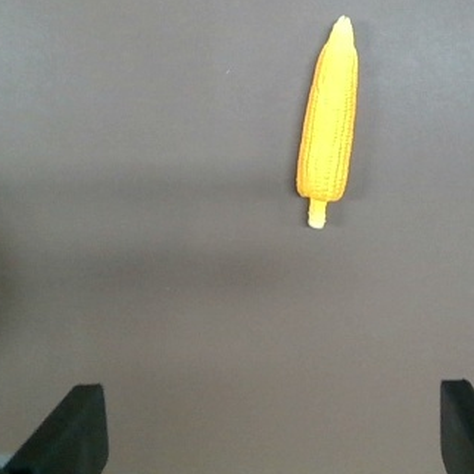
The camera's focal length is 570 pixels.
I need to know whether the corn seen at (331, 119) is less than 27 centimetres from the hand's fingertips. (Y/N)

N.

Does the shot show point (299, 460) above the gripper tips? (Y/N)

N.

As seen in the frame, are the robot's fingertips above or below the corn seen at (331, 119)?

Below.

